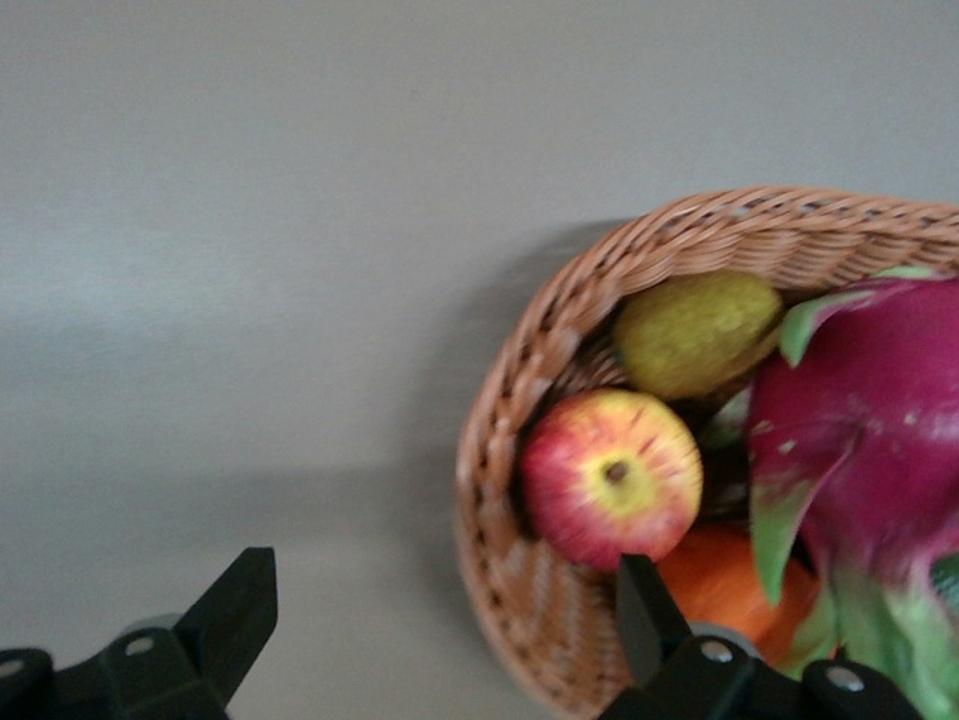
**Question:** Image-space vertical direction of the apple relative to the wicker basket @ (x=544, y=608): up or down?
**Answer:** Up.

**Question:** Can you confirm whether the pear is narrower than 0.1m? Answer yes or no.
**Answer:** Yes.

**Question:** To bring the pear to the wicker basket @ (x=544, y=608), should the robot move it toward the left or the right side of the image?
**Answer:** Left.

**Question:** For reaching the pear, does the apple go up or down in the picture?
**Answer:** Up.

